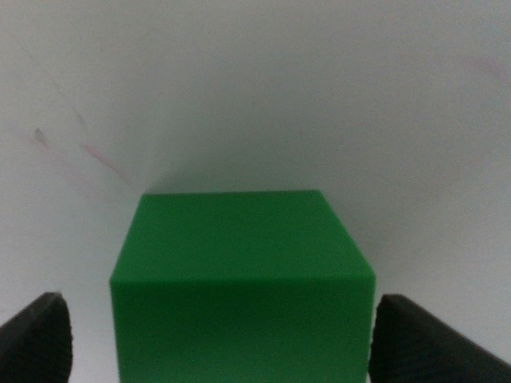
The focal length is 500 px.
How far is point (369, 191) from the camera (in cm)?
15.0
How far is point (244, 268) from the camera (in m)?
0.105
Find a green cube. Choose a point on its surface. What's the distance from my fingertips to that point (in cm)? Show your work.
Where the fingertips would meet: at (223, 328), depth: about 11.9 cm
Green cube: at (243, 278), depth: about 10.1 cm
Ahead = object depth - fingertip depth = 10.1 - 11.9 = -1.8 cm
Right of the fingertips: about 0.3 cm
Down from the fingertips: about -1.5 cm
Total distance = sqrt(ahead^2 + right^2 + down^2) = sqrt((-1.8)^2 + 0.3^2 + (-1.5)^2) = 2.4 cm
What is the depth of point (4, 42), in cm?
13.7
